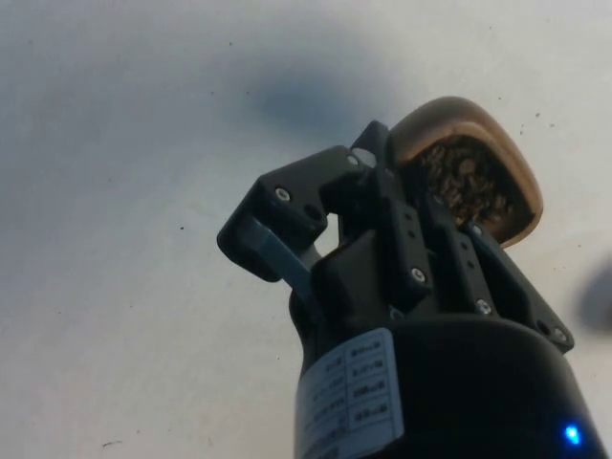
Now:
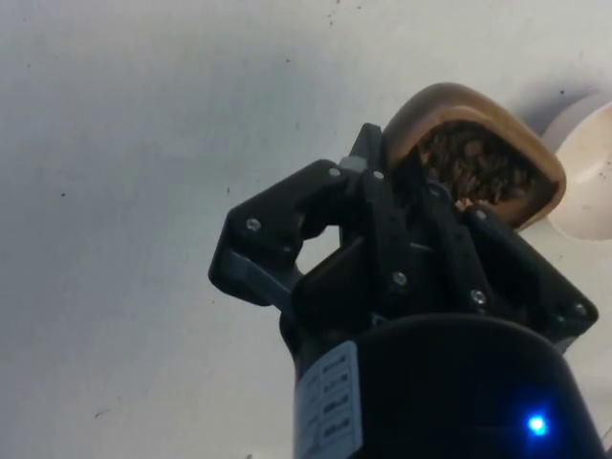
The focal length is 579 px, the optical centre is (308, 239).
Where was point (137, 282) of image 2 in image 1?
[213, 327]
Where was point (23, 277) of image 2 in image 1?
[97, 301]
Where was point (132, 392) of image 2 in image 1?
[155, 429]
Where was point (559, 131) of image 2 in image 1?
out of view
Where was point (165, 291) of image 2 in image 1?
[238, 341]
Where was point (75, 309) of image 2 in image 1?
[136, 341]
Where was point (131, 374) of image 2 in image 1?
[162, 412]
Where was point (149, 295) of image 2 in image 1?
[219, 342]
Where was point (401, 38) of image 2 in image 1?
[570, 165]
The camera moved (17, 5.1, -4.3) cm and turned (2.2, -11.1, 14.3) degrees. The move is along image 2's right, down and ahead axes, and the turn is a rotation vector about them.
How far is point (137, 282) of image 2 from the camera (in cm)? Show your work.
Same point in image 1: (213, 327)
Lens distortion: small
With the camera's turn undone = (213, 327) rotated by (-2.2, 11.1, -14.3) degrees = (352, 356)
Disparity in x = 352 - 137 = 215 px
Pixels from centre = 352 - 308 = 44 px
Depth = (focal length · move right - pixels from centre · move ahead) / disparity = (579 · 17 - 44 · (-4.3)) / 215 = (9843 - (-189.2)) / 215 = 10032.2 / 215 = 46.7 cm
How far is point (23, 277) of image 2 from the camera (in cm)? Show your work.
Same point in image 1: (97, 301)
Lens distortion: small
With the camera's turn undone = (97, 301) rotated by (-2.2, 11.1, -14.3) degrees = (238, 355)
Disparity in x = 238 - 23 = 215 px
Pixels from centre = 238 - 308 = -70 px
Depth = (focal length · move right - pixels from centre · move ahead) / disparity = (579 · 17 - (-70) · (-4.3)) / 215 = (9843 - 301) / 215 = 9542 / 215 = 44.4 cm
